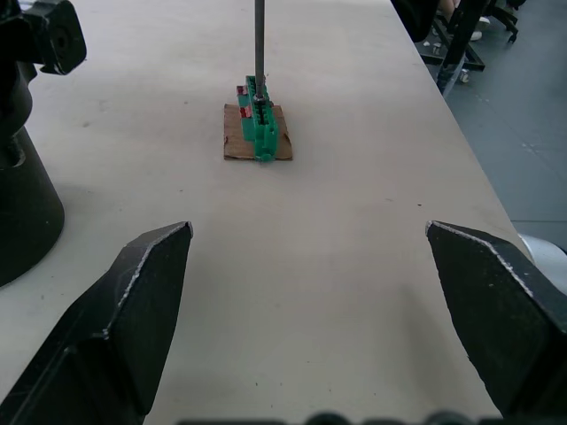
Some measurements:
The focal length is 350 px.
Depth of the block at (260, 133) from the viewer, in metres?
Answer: Approximately 0.130 m.
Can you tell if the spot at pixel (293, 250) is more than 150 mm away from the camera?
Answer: no
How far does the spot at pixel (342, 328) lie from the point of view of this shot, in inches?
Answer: Estimated at 3.7 in.
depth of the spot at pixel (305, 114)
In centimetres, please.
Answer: Somewhere near 16.7 cm.
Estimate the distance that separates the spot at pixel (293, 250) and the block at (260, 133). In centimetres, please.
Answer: Close to 4.7 cm.
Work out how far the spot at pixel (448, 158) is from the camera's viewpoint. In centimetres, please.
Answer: That's 15.2 cm.
